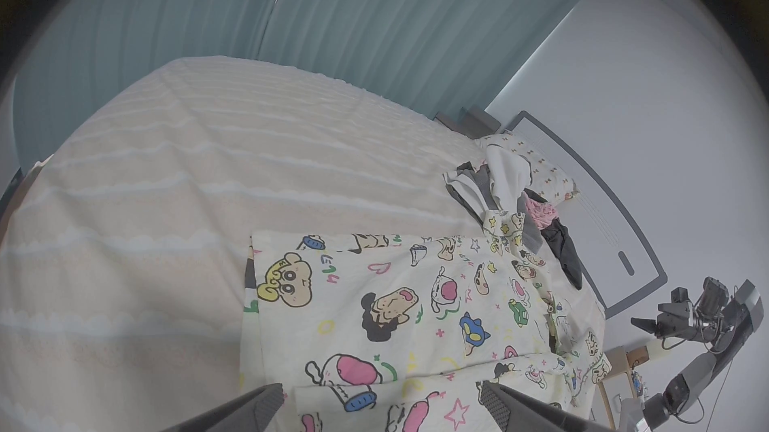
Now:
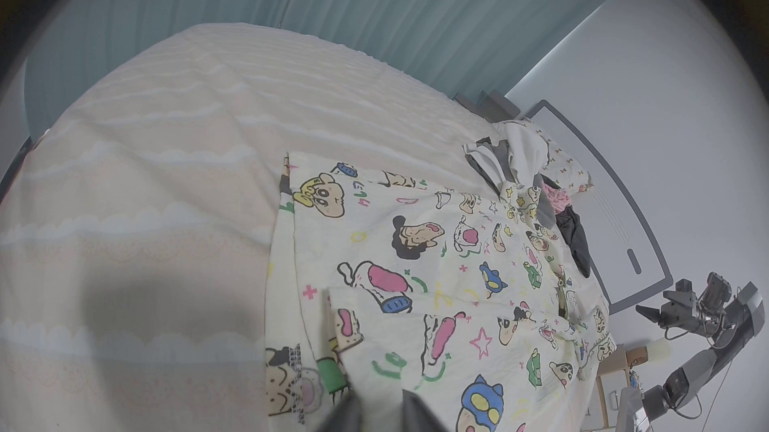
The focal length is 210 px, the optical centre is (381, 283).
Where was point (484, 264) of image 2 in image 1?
[465, 315]
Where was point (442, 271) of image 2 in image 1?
[416, 341]
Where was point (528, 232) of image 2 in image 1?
[514, 262]
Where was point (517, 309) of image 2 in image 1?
[498, 365]
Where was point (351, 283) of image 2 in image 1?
[319, 382]
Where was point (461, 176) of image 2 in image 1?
[440, 213]
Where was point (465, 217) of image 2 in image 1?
[443, 268]
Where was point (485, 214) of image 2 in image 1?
[466, 256]
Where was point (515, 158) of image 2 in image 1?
[496, 184]
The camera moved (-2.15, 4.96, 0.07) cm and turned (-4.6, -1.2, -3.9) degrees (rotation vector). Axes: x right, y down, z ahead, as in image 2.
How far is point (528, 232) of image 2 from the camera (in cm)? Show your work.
In image 1: (514, 262)
Lens distortion: too large to triangulate
Depth ≈ 36.6 cm
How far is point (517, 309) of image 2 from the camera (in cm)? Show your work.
In image 1: (498, 365)
Lens distortion: too large to triangulate
Depth ≈ 19.1 cm
